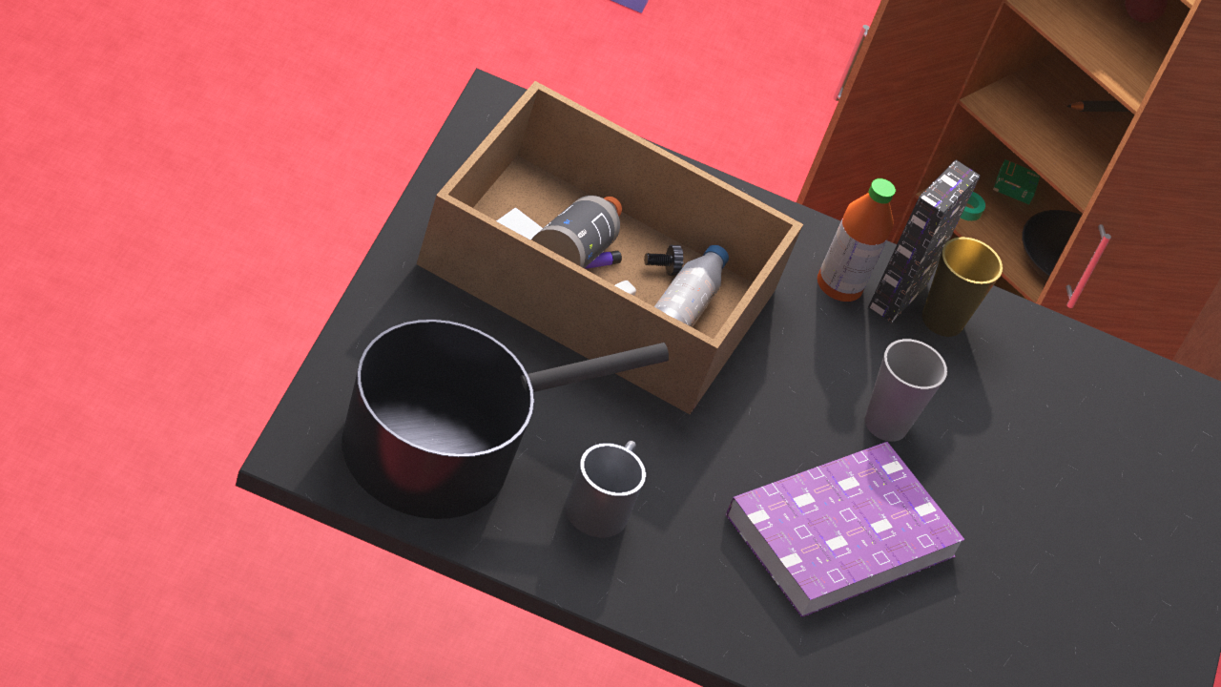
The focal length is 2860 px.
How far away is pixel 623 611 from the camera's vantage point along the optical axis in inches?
125.44

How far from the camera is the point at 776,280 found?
354.8 cm

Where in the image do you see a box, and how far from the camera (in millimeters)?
(923, 240), 3503 millimeters

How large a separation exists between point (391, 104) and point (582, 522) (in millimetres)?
1915

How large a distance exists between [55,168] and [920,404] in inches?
73.32

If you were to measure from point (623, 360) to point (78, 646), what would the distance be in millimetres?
1214

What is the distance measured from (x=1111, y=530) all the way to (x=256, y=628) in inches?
53.40

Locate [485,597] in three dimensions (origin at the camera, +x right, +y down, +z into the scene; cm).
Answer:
(-19.0, 38.5, 433.6)

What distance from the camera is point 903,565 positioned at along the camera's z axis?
10.831 feet

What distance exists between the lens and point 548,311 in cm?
341.3

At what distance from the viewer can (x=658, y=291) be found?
3.534 meters

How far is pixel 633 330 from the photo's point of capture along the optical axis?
3370 millimetres

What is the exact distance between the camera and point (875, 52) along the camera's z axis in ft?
14.582

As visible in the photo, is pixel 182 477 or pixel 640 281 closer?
pixel 640 281

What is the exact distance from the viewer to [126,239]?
15.236ft

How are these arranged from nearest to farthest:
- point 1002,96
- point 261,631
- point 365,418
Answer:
point 365,418 < point 261,631 < point 1002,96

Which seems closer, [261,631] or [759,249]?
[759,249]

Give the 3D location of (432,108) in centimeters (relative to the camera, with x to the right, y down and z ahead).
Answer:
(-31.3, -41.4, 503.5)

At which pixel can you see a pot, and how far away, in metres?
(449, 414), 3.311 metres
